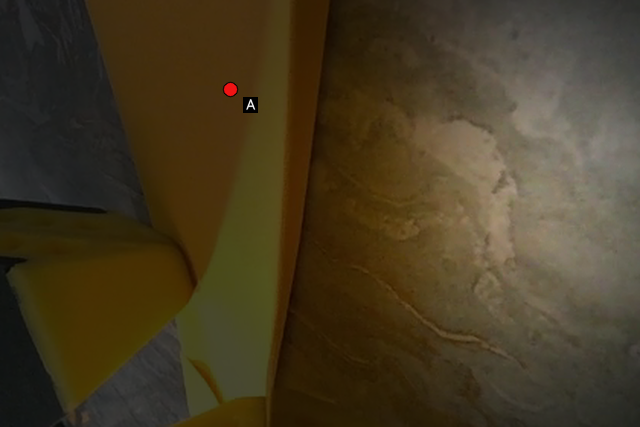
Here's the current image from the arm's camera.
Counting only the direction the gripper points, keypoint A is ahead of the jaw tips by 3 centimeters.
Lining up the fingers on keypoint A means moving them 1 centimeter to the left and 5 centimeters up.
